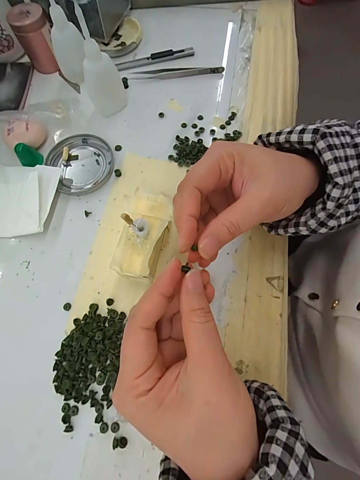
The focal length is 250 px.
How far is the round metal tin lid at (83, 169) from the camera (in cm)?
29.3
